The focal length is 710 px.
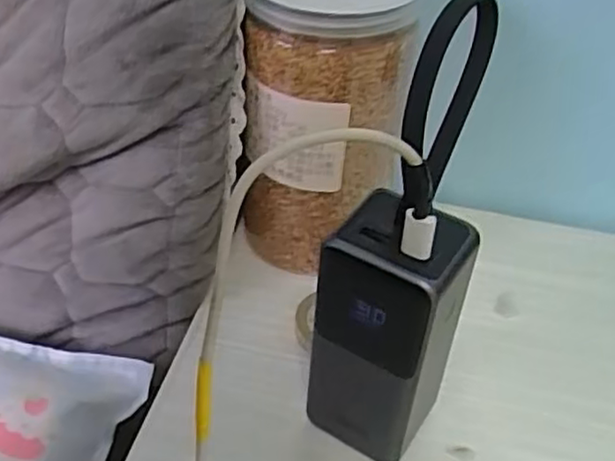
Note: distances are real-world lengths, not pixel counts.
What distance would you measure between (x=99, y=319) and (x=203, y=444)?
0.687 ft

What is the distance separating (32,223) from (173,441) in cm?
16.0

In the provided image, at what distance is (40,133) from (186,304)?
0.13m

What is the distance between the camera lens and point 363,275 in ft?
0.94

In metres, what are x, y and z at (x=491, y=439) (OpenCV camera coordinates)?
(0.097, 0.110, 0.379)

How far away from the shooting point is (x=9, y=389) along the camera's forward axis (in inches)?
15.73

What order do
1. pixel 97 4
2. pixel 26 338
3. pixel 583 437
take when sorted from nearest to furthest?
1. pixel 97 4
2. pixel 583 437
3. pixel 26 338

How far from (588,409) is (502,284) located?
0.09 m

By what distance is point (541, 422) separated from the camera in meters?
0.39

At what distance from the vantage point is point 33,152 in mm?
374

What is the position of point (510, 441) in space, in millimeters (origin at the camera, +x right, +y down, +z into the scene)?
(107, 111, 381)

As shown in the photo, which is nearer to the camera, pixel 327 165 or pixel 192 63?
pixel 192 63

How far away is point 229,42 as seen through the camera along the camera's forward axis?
0.37 meters

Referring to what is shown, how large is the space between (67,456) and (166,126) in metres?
0.19

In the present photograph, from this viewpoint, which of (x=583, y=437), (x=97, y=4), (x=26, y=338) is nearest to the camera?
(x=97, y=4)

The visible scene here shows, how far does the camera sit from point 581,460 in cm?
37.5

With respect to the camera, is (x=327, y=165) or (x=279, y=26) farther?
(x=327, y=165)

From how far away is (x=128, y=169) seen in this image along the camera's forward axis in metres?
0.39

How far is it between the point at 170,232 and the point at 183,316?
2.30 inches

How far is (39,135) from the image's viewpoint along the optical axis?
37.0cm

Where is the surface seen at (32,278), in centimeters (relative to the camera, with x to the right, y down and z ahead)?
(-17.3, 3.0, 43.9)

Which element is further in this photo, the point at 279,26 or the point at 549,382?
the point at 549,382

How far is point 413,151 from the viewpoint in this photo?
0.803 feet
